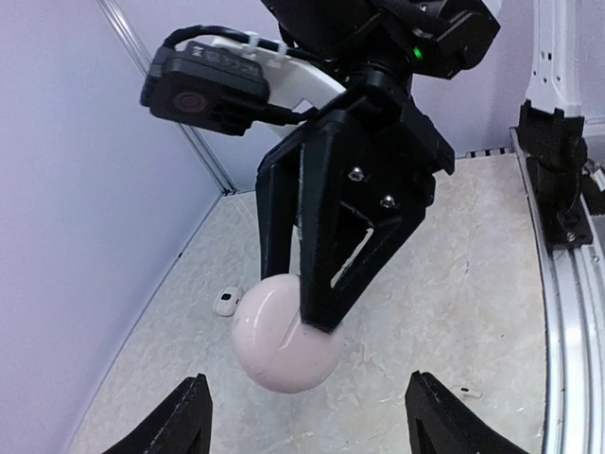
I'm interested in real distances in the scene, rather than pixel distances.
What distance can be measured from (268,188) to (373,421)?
28.1cm

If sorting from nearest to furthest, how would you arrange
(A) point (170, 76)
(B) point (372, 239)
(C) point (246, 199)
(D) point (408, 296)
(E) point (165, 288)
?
(A) point (170, 76) → (B) point (372, 239) → (D) point (408, 296) → (E) point (165, 288) → (C) point (246, 199)

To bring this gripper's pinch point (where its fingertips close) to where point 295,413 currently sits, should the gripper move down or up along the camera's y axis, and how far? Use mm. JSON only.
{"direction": "down", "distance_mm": 168}

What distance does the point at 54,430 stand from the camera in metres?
0.44

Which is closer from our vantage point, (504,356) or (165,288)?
(504,356)

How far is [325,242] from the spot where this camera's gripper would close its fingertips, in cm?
5.6

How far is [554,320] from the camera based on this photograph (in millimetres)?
285

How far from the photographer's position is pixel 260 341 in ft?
0.39

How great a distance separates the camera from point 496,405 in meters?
0.26

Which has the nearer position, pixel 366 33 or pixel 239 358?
pixel 239 358

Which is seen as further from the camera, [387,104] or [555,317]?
[555,317]

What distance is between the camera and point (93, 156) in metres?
0.60

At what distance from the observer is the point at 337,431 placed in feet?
1.04

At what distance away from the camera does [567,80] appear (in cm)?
25.8

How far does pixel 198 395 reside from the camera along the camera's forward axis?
8.5cm

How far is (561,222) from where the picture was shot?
1.139ft

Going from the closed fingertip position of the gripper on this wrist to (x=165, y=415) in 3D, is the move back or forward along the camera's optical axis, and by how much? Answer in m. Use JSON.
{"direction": "back", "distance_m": 0.026}

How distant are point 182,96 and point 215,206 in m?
0.78

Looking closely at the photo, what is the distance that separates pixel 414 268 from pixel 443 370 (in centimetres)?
15.5

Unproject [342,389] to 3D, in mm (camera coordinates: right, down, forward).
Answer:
(45, 186, 354)

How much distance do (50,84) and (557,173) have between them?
0.89 meters

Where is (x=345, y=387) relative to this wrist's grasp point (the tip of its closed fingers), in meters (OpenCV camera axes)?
(0.047, 0.133, 0.258)

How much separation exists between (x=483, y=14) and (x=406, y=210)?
16.9 centimetres

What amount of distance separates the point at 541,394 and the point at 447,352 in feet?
0.39

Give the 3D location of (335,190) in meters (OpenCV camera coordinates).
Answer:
(0.012, -0.015, 0.130)

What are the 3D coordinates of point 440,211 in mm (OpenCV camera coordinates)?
(213, -25, 488)

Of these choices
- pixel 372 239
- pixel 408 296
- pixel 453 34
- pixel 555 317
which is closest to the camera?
pixel 372 239
